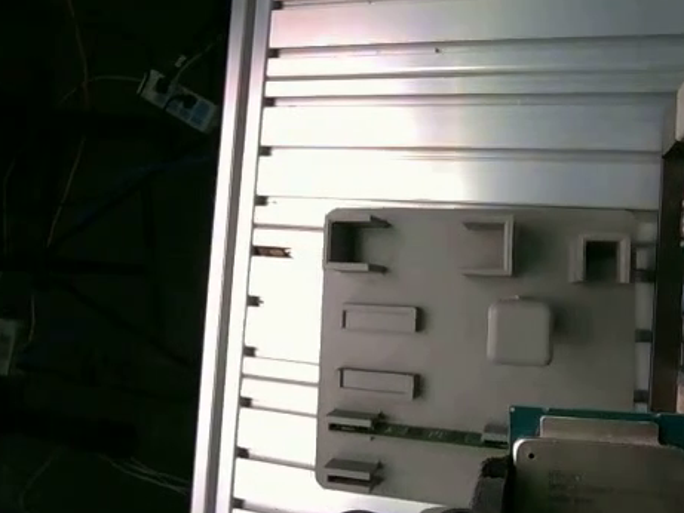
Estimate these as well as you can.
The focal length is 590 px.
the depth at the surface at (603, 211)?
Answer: Close to 364 mm.
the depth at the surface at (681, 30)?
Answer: Close to 360 mm.
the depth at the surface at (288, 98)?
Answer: Close to 446 mm.
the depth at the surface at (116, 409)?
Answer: Close to 1582 mm.
